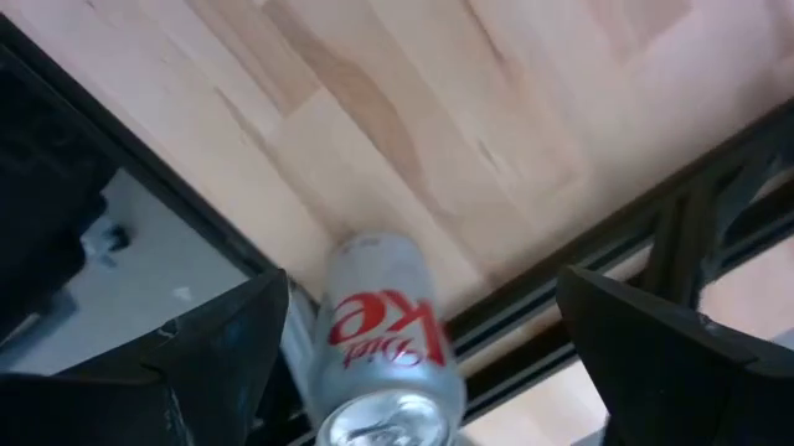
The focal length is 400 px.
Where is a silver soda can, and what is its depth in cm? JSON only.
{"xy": [377, 341], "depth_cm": 15.8}
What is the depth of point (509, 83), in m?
0.22
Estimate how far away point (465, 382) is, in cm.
29.7
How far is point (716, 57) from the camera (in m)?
0.22
